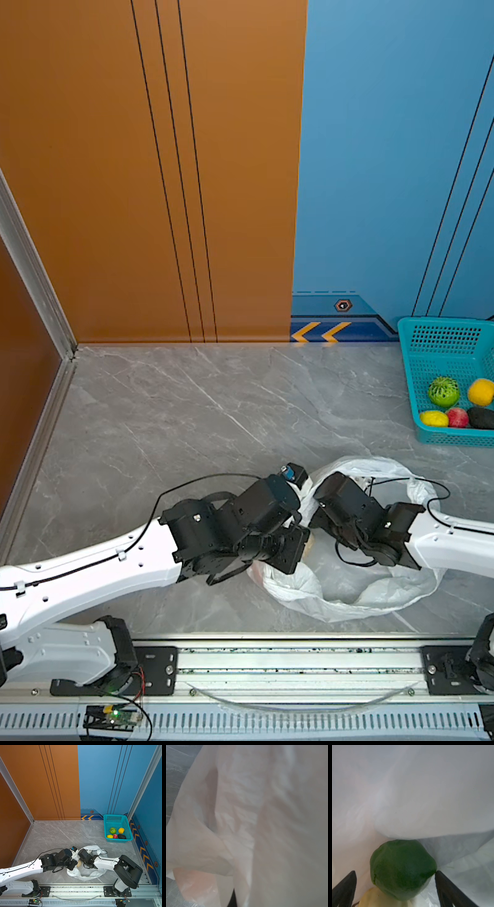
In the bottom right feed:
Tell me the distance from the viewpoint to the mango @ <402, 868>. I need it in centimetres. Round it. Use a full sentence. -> Looking through the camera, the mango @ <402, 868> is about 9 cm away.
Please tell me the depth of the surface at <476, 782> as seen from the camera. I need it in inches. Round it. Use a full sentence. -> The distance from the camera to the surface at <476, 782> is 5 in.
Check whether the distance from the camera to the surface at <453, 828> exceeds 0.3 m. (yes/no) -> No
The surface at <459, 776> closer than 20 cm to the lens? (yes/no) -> Yes
